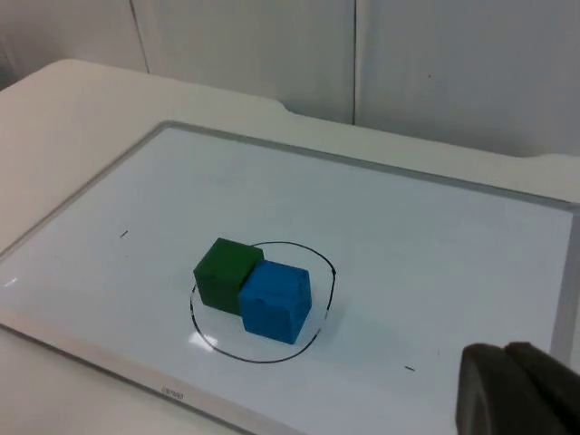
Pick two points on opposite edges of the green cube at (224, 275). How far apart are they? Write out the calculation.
True size ≈ 6.6 cm
Endpoints: (211, 306), (238, 243)
Size in the image = √((238 − 211)² + (306 − 243)²) = 69 px
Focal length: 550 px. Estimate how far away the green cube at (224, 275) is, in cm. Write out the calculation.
Distance = focal length × true size ÷ size in the image = 550 × 6.6 ÷ 69 = 52.6 cm
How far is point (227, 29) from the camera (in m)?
0.832
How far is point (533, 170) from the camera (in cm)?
67.9
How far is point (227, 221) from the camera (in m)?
0.641
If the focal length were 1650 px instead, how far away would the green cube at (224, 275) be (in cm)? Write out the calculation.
Distance = focal length × true size ÷ size in the image = 1650 × 6.6 ÷ 69 = 157.8 cm
